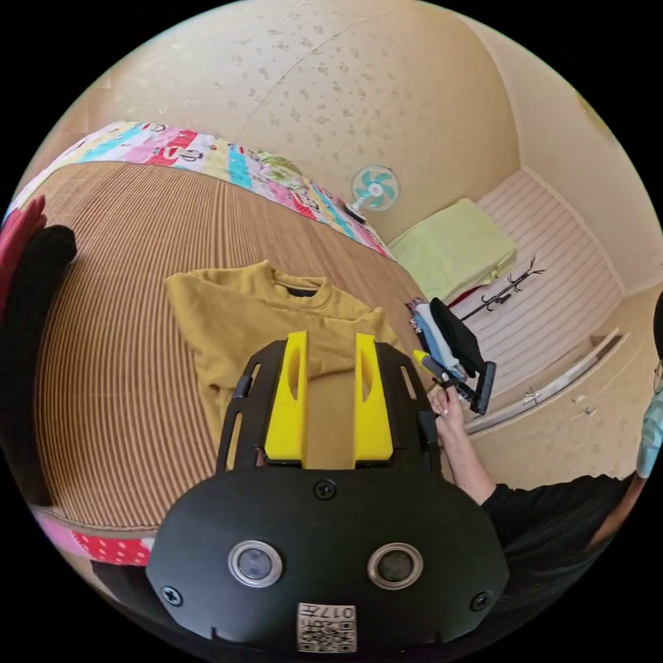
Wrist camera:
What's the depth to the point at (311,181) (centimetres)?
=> 121.9 cm
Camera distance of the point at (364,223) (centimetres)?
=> 145.8 cm
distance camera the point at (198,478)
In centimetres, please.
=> 13.9 cm
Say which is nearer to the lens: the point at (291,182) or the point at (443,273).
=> The point at (291,182)
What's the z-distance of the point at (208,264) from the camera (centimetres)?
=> 29.6 cm
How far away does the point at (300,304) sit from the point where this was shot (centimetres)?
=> 39.6 cm
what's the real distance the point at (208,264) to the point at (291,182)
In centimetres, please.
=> 95.3 cm
